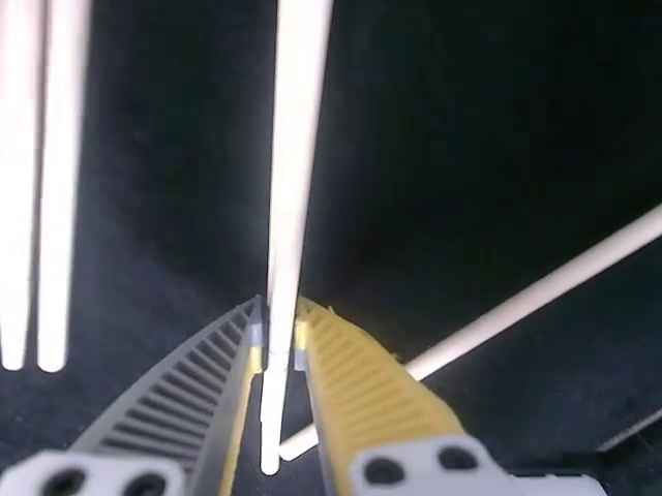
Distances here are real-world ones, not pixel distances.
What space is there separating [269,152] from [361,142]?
0.021 meters

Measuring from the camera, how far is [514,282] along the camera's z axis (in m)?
0.130

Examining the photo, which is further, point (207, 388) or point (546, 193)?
point (546, 193)

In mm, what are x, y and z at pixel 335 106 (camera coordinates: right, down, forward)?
(4, -30, 104)

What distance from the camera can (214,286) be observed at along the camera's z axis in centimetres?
12.4

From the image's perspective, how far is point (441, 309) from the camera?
13.4 cm

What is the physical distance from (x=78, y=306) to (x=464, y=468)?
4.00 inches

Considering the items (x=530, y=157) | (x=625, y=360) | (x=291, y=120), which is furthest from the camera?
(x=625, y=360)

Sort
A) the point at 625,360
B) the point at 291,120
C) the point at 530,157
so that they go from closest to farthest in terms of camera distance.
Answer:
the point at 291,120, the point at 530,157, the point at 625,360

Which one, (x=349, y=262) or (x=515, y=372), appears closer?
(x=349, y=262)

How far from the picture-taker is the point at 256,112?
105 millimetres

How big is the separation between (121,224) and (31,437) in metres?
0.086

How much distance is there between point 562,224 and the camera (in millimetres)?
121

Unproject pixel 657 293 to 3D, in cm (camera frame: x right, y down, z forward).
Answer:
(9.7, 1.5, 13.5)

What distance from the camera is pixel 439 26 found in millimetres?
97

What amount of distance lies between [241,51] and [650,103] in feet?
0.303

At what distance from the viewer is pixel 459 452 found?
7.6 centimetres

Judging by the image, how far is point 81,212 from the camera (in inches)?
4.39

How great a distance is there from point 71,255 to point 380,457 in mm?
88

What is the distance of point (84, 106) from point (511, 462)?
17.4 centimetres

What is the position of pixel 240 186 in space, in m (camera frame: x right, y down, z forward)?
(-0.019, -0.013, 0.113)

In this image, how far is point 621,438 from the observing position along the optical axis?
165 mm

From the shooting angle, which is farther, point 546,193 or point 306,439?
point 306,439
